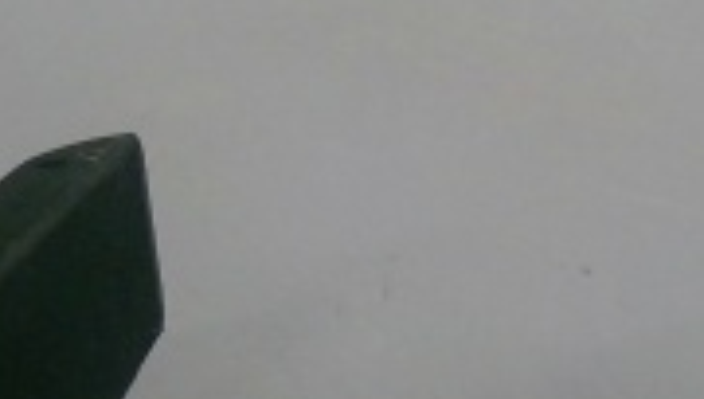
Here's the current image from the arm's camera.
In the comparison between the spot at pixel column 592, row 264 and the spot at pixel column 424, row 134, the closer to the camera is the spot at pixel column 592, row 264.
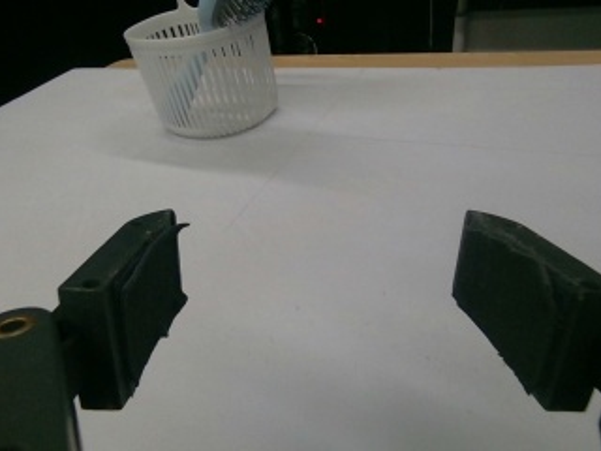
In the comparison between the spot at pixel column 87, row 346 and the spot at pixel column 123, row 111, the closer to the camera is the spot at pixel column 87, row 346.
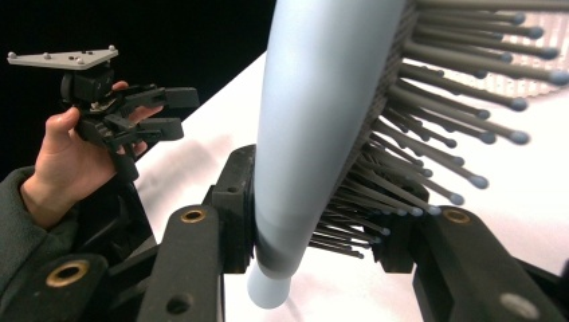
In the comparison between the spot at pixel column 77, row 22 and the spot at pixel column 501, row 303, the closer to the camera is the spot at pixel column 501, row 303.
